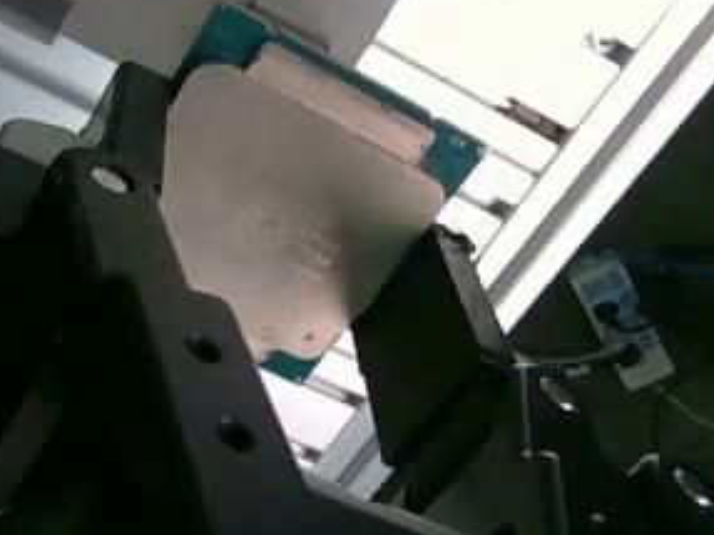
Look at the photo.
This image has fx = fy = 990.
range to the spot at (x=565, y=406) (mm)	121
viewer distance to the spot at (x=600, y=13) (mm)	395
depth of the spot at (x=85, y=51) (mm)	378
